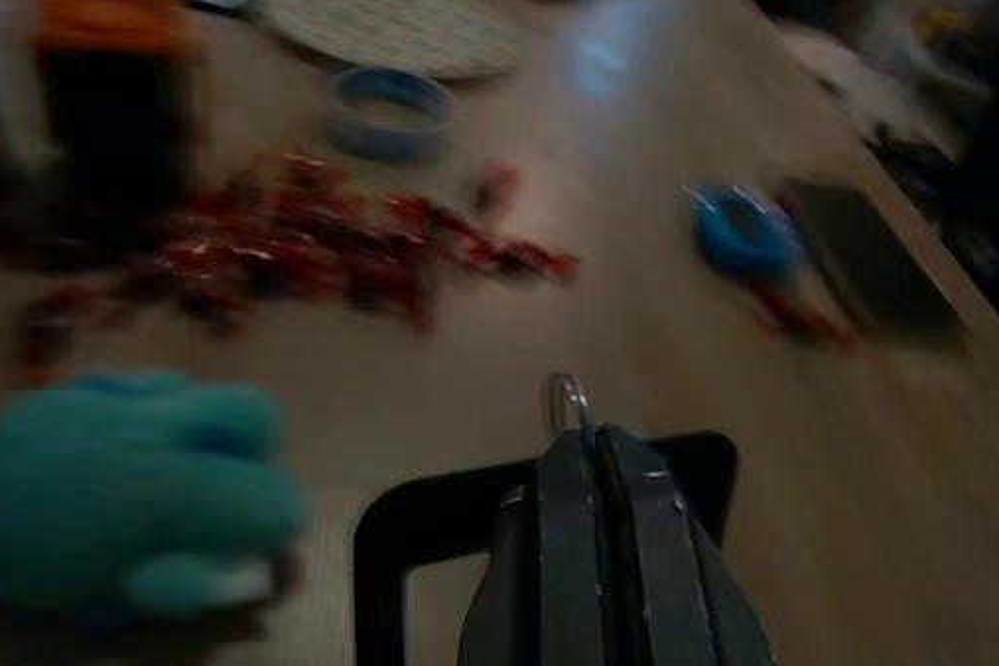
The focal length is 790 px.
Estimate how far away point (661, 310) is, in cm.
42.7
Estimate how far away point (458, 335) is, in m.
0.373
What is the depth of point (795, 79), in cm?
75.1
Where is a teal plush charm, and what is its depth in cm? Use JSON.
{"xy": [119, 497], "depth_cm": 22.6}
